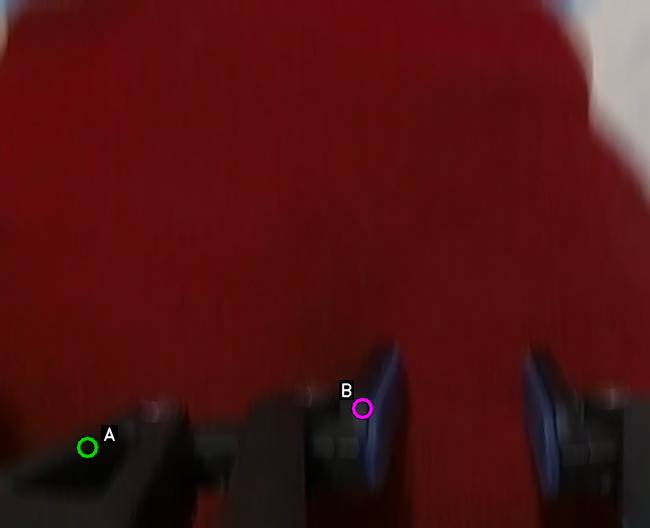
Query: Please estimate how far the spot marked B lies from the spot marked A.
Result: 41 mm.
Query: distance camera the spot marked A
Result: 87 mm.
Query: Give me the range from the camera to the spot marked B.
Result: 103 mm.
